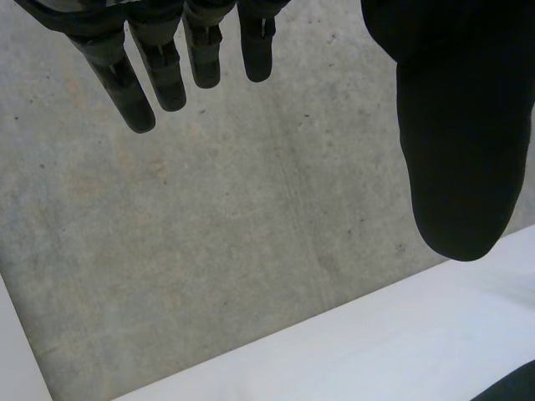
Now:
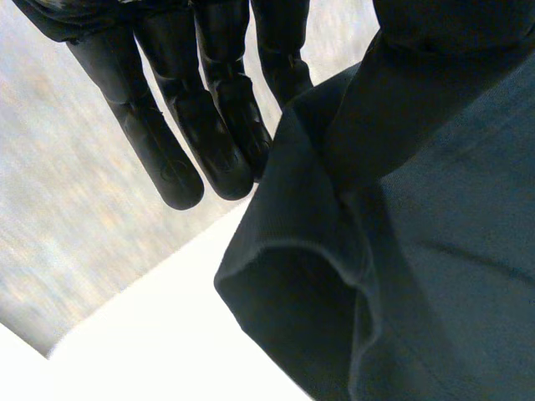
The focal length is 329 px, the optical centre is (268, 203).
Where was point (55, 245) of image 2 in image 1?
[115, 310]
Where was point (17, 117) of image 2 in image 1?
[128, 190]
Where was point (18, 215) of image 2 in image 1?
[96, 274]
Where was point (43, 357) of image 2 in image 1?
out of view
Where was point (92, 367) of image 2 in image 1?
out of view
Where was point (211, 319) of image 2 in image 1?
out of view
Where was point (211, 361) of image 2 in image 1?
out of view
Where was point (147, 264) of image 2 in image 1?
[189, 355]
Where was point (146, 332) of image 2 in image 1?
out of view
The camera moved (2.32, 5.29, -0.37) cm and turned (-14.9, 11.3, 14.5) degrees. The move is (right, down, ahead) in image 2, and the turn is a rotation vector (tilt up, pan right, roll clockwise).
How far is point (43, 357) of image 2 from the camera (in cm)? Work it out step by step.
In image 1: out of view, so can't triangulate
Estimated depth ≈ 63.1 cm
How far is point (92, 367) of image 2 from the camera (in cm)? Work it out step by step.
In image 1: out of view, so can't triangulate
Estimated depth ≈ 54.0 cm
